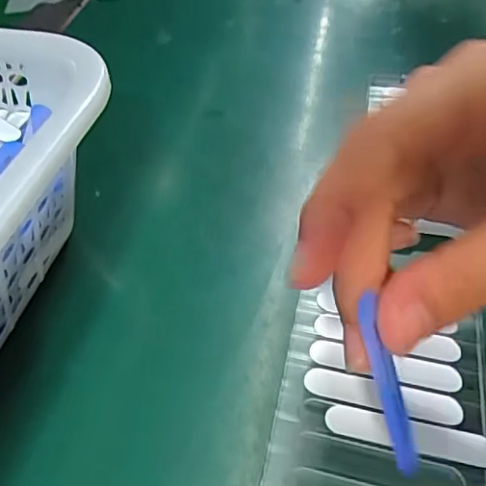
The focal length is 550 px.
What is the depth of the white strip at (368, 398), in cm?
18.5
